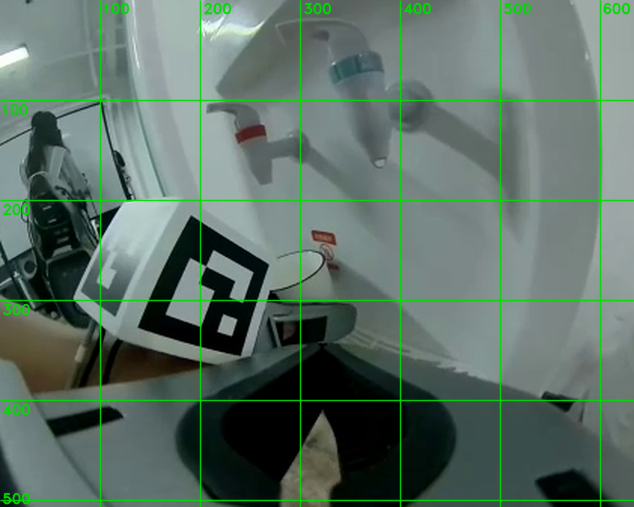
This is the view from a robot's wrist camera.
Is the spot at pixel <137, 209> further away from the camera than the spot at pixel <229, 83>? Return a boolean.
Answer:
False
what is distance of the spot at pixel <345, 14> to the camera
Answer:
8.4 cm
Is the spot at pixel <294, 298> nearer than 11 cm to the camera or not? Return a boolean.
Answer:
False
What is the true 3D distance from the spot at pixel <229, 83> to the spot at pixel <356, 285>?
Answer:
22.5 cm
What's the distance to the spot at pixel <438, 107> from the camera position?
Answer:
8.9 cm
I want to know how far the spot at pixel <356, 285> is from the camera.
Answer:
21.3 cm
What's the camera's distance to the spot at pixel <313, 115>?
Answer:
15.0 cm
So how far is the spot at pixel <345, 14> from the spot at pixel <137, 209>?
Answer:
15.2 cm
